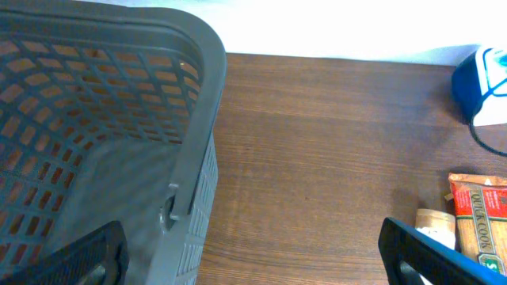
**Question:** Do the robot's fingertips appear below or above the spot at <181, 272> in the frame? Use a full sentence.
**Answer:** In the frame, the robot's fingertips are above the spot at <181, 272>.

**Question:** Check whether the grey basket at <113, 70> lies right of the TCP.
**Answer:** no

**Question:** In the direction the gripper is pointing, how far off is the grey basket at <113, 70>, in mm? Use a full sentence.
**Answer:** Only counting the approach direction, the grey basket at <113, 70> is forward of the fingertip plane by 237 millimetres.

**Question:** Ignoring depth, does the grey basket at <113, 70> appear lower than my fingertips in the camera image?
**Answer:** No.

